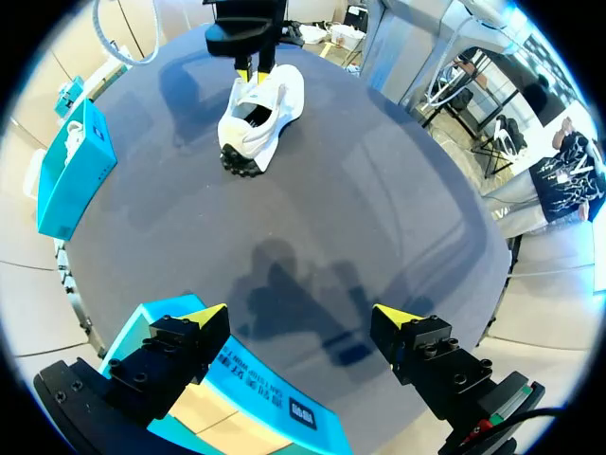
- I'm wondering how far the spot at pixel (196, 252) is from the spot at pixel (315, 348).
[A] 15.7 inches [B] 10.3 inches
- [B] 10.3 inches
- Less than 30 inches from the camera: is that where the spot at pixel (196, 252) is?
[A] Yes [B] No
- [A] Yes
- Which would the camera see as farther away: the spot at pixel (270, 337) or the spot at pixel (344, 180)?
[A] the spot at pixel (270, 337) [B] the spot at pixel (344, 180)
- [B] the spot at pixel (344, 180)
- Estimate how far from the lens the spot at pixel (151, 265) is.
[A] 35.5 inches [B] 20.4 inches [C] 6.7 inches [D] 11.7 inches
- [D] 11.7 inches
- How far does the camera sit from the spot at pixel (374, 83)?
[A] 13.5 inches [B] 25.4 inches
- [B] 25.4 inches
- What's the range from the camera to the spot at pixel (315, 348)?
[A] 23.4 inches [B] 11.7 inches [C] 46.9 inches
- [B] 11.7 inches
